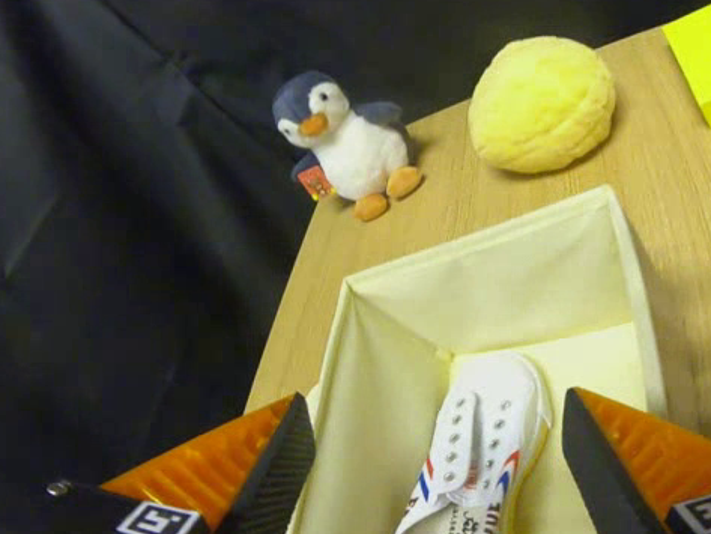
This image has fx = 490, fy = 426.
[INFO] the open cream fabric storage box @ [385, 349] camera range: 35 cm.
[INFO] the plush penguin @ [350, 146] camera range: 62 cm.
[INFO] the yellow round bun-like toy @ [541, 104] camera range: 42 cm.
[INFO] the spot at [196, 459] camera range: 12 cm.
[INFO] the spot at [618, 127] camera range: 47 cm.
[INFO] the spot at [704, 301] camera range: 30 cm.
